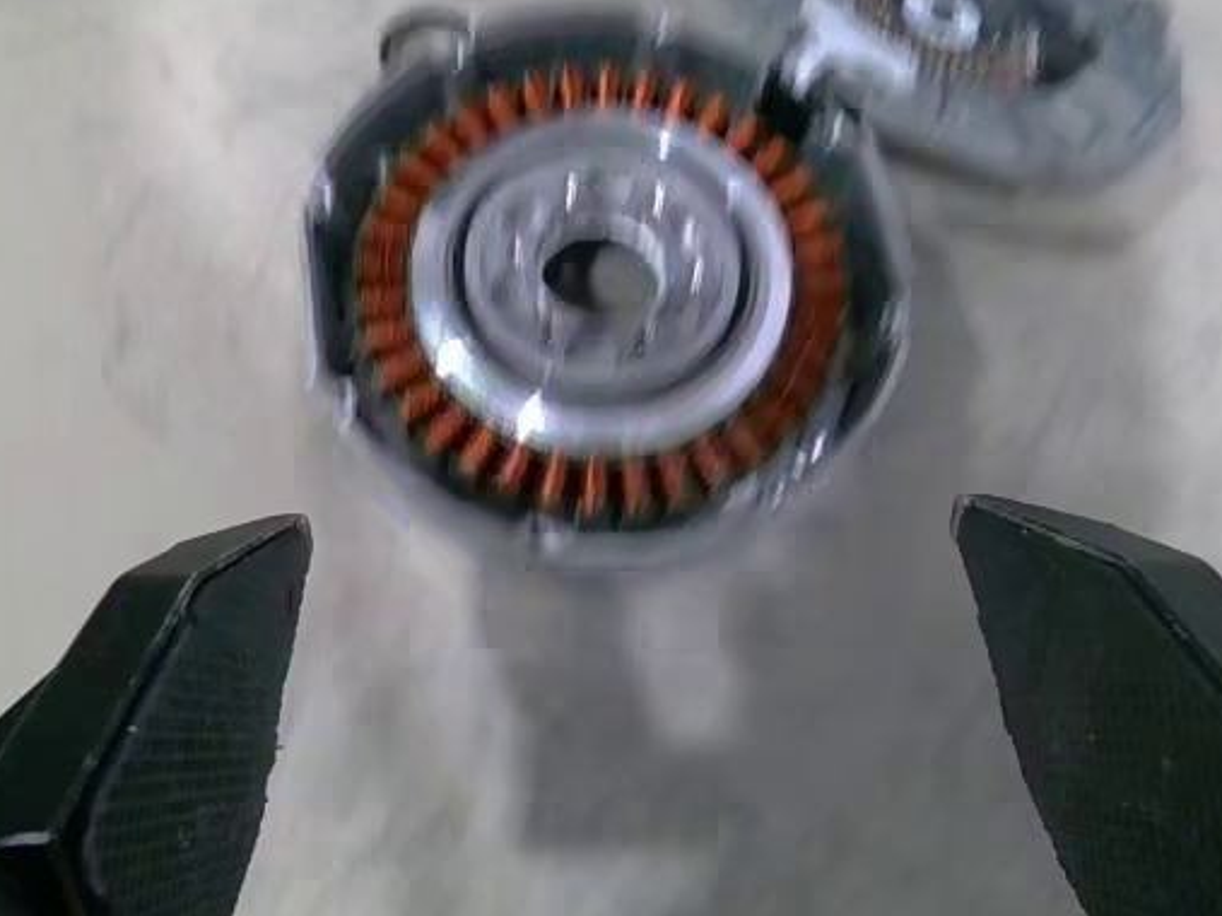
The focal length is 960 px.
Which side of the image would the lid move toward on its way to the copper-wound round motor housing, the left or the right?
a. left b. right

a. left

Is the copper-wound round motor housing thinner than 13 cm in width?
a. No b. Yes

b. Yes

